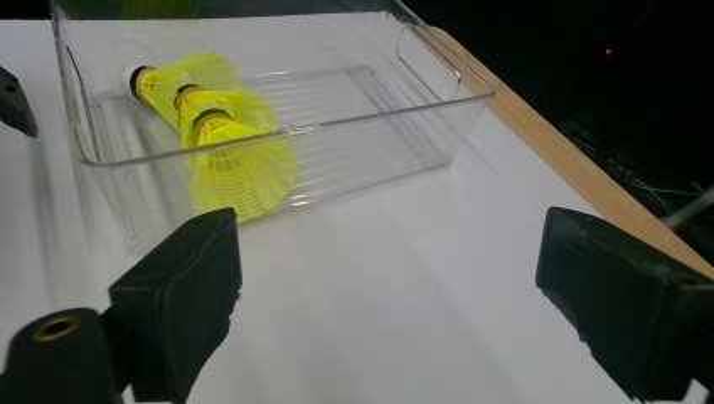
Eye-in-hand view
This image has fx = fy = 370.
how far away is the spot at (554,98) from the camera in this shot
142.0 cm.
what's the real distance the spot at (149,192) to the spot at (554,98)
157.1 cm.
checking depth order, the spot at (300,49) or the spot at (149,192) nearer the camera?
The spot at (149,192).
